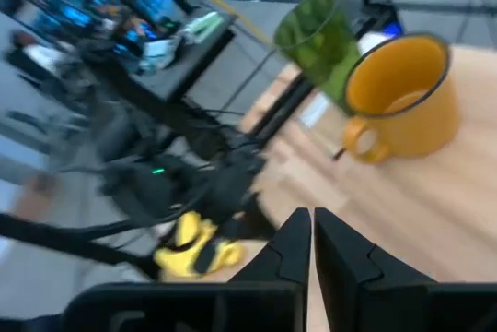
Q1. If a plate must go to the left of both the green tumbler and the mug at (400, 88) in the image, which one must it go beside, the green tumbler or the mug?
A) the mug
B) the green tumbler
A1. B)

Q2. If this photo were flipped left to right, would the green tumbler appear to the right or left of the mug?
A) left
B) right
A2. B)

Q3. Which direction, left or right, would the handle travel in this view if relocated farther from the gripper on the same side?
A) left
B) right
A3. B)

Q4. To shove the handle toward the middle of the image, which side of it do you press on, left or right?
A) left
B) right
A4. B)

